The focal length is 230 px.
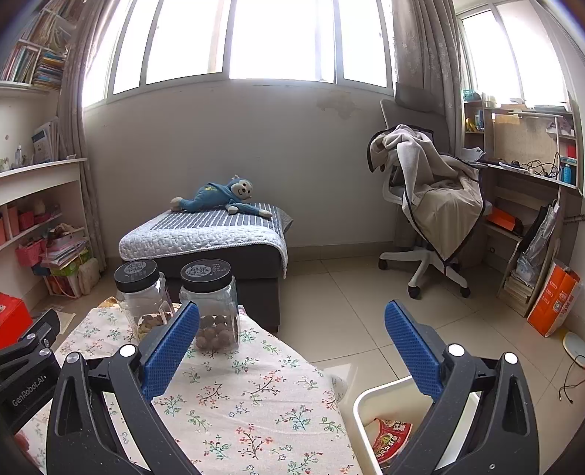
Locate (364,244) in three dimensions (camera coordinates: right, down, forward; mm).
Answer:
(460, 47, 1414)

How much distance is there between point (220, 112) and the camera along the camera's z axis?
1.026 metres

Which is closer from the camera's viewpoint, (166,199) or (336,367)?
(336,367)

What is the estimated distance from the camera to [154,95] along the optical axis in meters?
0.906

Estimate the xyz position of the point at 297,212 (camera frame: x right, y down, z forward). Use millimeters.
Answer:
(30, -142, 1284)

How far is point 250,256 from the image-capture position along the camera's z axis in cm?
64.2

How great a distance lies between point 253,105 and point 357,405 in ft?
4.157

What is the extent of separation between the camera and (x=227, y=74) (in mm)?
957

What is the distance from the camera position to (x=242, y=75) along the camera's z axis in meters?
1.002

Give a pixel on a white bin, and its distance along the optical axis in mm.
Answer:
(362, 407), 281 mm

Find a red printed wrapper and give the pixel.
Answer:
(391, 438)

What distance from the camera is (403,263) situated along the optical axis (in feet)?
4.294

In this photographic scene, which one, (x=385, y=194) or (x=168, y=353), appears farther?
(x=385, y=194)

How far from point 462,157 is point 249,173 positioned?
1332mm

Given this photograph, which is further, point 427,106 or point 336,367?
point 427,106

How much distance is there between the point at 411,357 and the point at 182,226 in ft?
2.506

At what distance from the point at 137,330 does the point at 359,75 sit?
1559 mm

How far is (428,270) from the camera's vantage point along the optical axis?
1.207m

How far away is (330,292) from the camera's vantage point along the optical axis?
1044 millimetres
